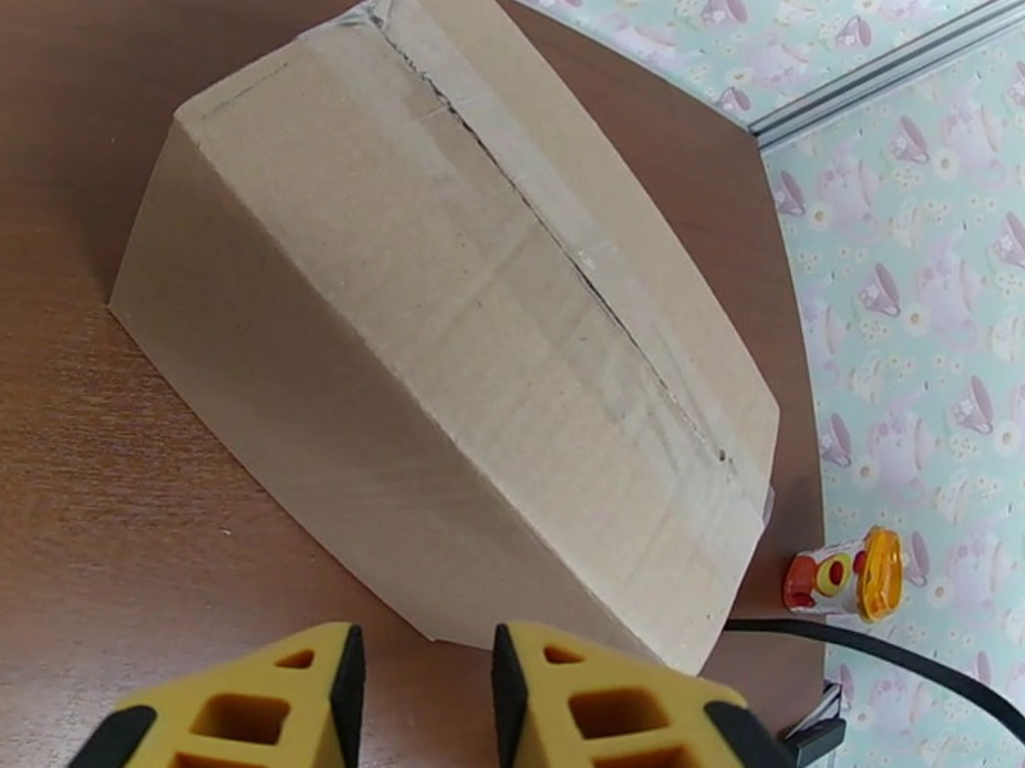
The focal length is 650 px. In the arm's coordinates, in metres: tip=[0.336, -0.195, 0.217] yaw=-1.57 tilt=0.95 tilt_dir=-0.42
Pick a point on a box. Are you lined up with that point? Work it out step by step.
Box: at (468, 328)
Spot straight below the gripper: (200, 570)
Error right in the image ≈ 0.033 m
Error up in the image ≈ 0.070 m
Image right, in the arm's axes = (cos(yaw), sin(yaw)) = (cos(-1.57), sin(-1.57)) = (0.001, -1.000)
Image up, in the arm's axes = (-sin(yaw), cos(yaw)) = (1.000, 0.001)
Move = error right × image right + error up × image up = 0.033 × (0.001, -1.000) + 0.070 × (1.000, 0.001) = (0.070, -0.033) m
New position = tip + move = (0.336, -0.195) + (0.070, -0.033) = (0.406, -0.228) m
Distance to move = √(0.070² + (-0.033)²) = 0.077 m
Lined up (within 0.02 m)? 0.077 ≥ 0.02, so no
